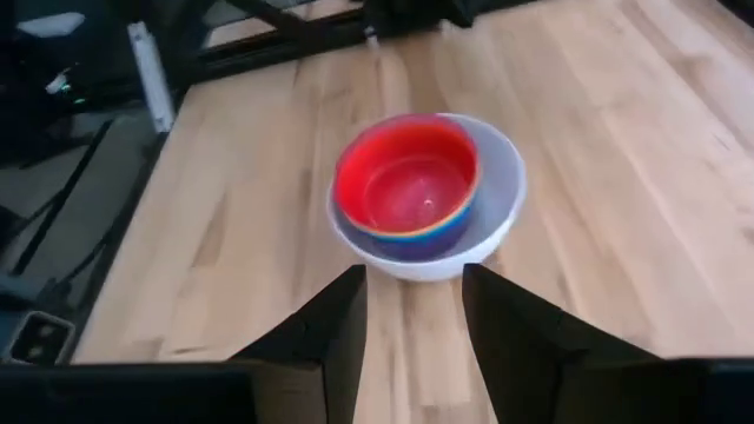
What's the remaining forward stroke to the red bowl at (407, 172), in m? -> Something like 0.249 meters.
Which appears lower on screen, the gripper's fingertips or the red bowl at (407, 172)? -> In the image, the gripper's fingertips appear lower than the red bowl at (407, 172).
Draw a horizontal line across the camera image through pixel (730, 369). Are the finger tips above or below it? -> The finger tips appear above pixel (730, 369) in the camera image.
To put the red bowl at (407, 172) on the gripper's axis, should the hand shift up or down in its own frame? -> You'd move down.
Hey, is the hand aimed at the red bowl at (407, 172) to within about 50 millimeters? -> yes
